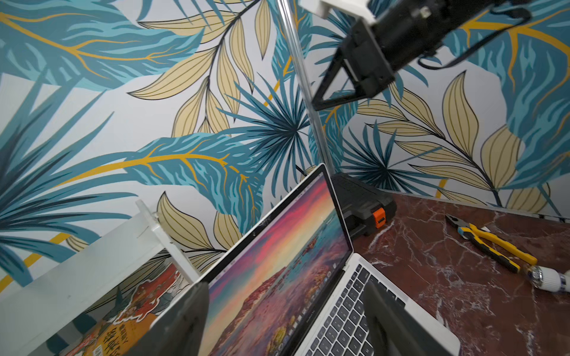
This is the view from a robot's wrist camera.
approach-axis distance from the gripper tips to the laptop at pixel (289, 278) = 14.7 centimeters
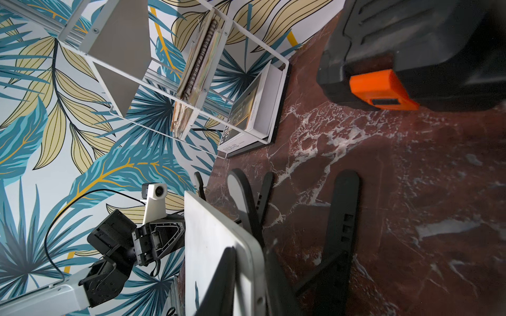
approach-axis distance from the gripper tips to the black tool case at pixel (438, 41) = 5.7 centimeters
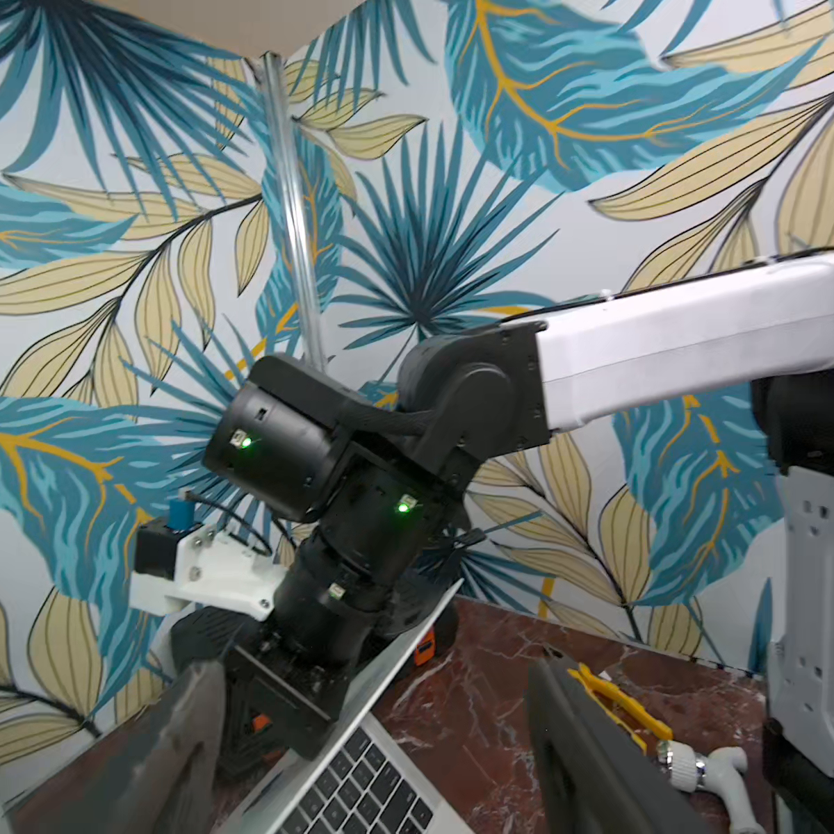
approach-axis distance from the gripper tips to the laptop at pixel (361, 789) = 16.4 centimeters
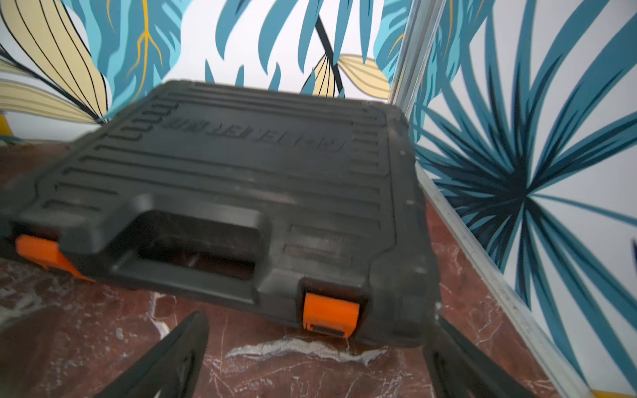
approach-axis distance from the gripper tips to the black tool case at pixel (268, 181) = 12.4 centimeters
